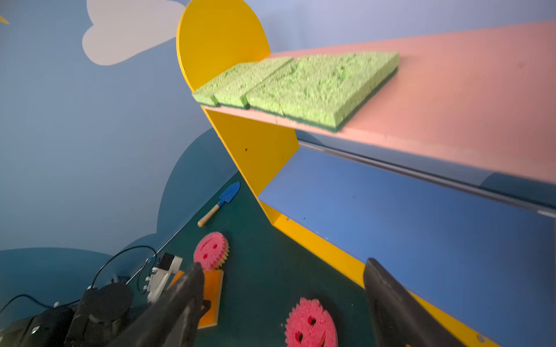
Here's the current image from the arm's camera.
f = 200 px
Prompt: Would a small move of the gripper to the camera's left take it farther from the pink sponge at [309, 327]?
Response: Yes

Prompt: With one ping from a sonar on the camera, would it pick up the echo off the light green sponge at [315, 92] before the one off the pink sponge at [309, 327]?
Response: Yes

